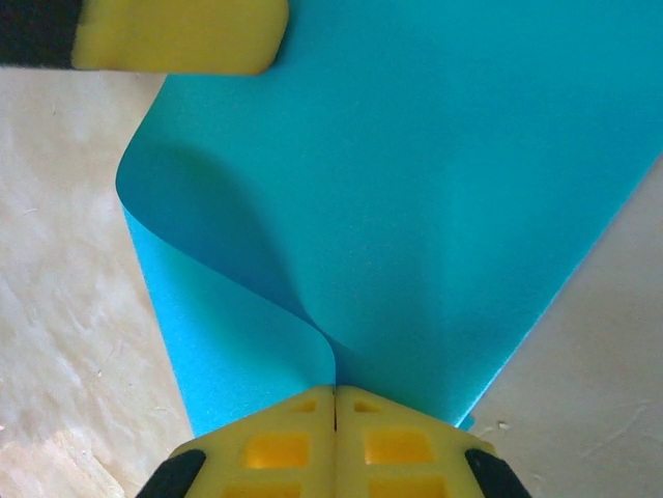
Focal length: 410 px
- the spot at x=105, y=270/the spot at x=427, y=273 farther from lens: the spot at x=105, y=270
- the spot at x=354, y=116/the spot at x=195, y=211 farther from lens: the spot at x=195, y=211
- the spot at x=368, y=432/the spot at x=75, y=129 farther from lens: the spot at x=75, y=129
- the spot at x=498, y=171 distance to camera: 6.9 centimeters
